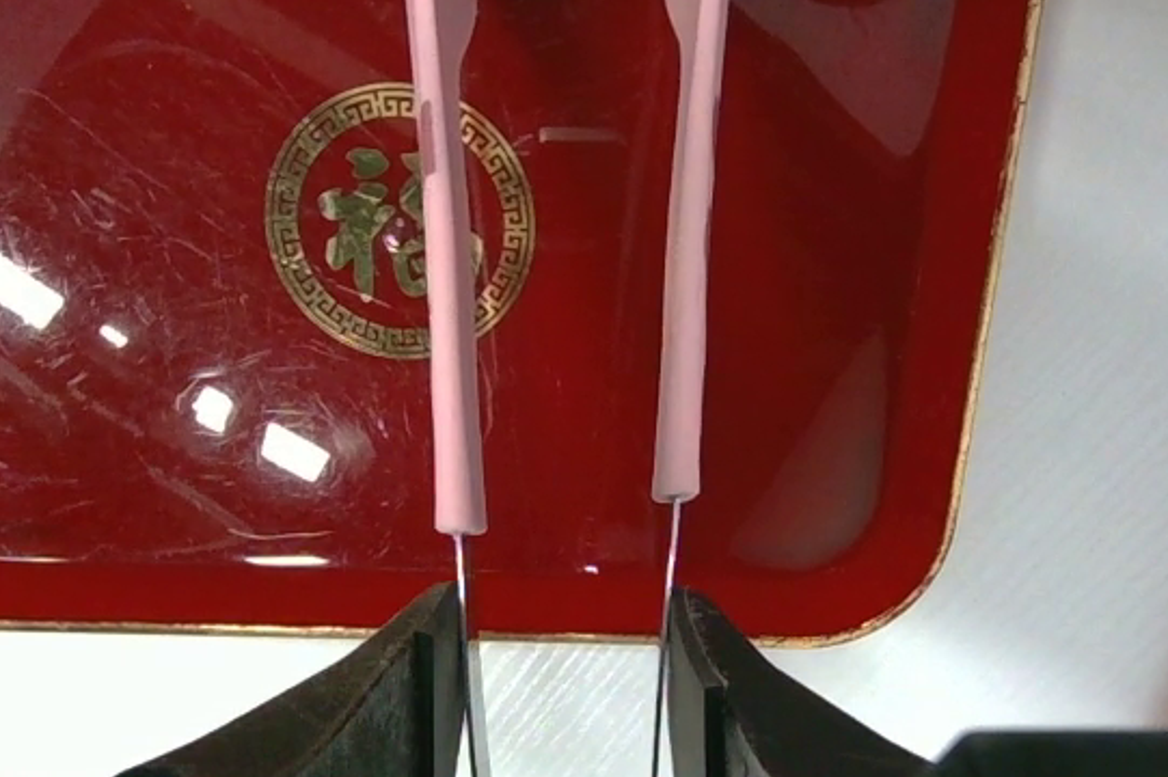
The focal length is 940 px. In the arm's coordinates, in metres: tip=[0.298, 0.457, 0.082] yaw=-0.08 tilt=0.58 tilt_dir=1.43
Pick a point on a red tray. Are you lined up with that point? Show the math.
Red tray: pixel (70, 175)
Where the gripper would land: (569, 489)
Error right in the picture ≈ -0.100 m
Error up in the picture ≈ 0.067 m
Picture right, in the arm's axes = (cos(yaw), sin(yaw)) = (cos(-0.08), sin(-0.08)) = (0.997, -0.080)
Picture up, in the arm's axes = (-sin(yaw), cos(yaw)) = (0.080, 0.997)
Move = error right × picture right + error up × picture up = -0.100 × (0.997, -0.080) + 0.067 × (0.080, 0.997) = (-0.094, 0.075) m
Target = tip + move = (0.298, 0.457) + (-0.094, 0.075) = (0.204, 0.532) m
Distance to move = √((-0.094)² + 0.075²) = 0.120 m
Lined up (within 0.02 m)? 0.120 ≥ 0.02, so no
